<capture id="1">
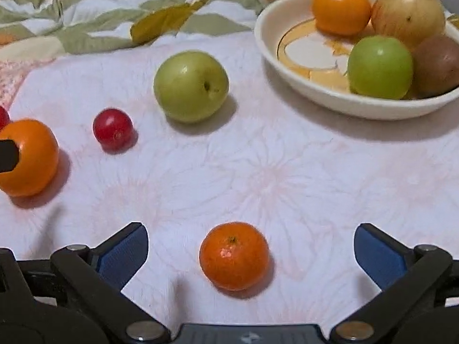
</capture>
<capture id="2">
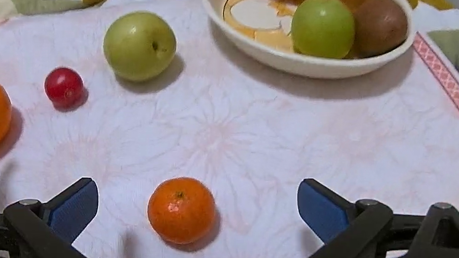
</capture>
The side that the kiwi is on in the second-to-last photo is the right.
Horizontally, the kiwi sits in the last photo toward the right.
